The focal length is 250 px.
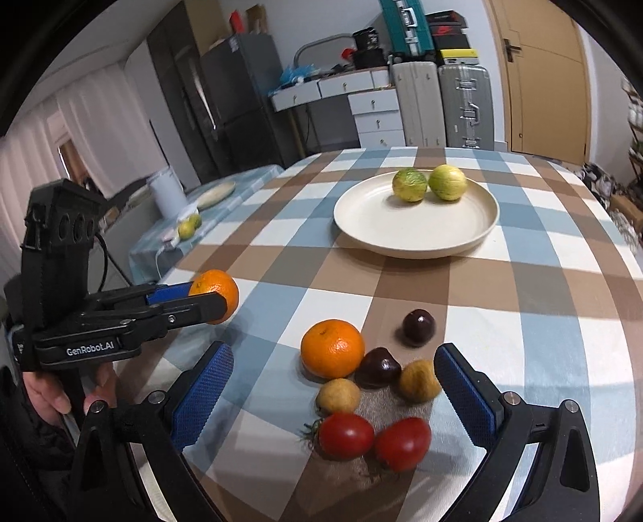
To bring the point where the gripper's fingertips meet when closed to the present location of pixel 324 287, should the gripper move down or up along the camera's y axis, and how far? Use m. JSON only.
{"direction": "up", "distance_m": 0.028}

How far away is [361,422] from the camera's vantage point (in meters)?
0.119

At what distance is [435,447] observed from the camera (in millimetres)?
113

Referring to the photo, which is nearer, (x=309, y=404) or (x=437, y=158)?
(x=309, y=404)

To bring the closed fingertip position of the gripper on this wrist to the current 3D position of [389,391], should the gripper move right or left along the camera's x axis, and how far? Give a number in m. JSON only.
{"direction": "right", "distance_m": 0.037}

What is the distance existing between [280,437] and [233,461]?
0.142 ft

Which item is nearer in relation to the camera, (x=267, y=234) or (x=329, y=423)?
(x=329, y=423)

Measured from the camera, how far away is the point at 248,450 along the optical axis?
0.136 meters

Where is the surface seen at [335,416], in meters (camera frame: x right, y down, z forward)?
(0.001, 0.078, 0.123)

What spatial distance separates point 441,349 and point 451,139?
1.767 m

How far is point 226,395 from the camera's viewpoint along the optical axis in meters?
0.174

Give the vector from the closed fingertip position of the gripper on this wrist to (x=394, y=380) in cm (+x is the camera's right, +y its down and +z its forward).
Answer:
(3.9, 3.0, 1.8)

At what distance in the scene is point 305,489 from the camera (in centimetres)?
11.1

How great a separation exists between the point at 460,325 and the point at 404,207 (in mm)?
184

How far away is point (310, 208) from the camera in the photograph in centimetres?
37.5

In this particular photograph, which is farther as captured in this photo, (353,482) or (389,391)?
(389,391)

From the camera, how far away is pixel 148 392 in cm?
18.5

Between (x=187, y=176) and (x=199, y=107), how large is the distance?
1.029 metres

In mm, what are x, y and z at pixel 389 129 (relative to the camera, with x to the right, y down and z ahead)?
(402, -1061, 1505)

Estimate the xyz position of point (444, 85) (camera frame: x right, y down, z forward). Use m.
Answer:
(0.715, -1.236, 1.095)

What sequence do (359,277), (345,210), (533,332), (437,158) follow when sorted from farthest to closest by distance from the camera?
(437,158), (345,210), (359,277), (533,332)

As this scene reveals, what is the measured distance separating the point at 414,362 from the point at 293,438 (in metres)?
0.095

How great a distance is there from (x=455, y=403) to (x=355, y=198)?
0.289m

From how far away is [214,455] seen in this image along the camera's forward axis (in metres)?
0.134

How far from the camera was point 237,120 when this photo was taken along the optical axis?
1.765 metres

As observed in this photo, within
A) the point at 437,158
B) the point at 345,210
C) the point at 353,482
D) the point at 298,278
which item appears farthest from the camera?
the point at 437,158

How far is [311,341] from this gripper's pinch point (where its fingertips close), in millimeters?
30
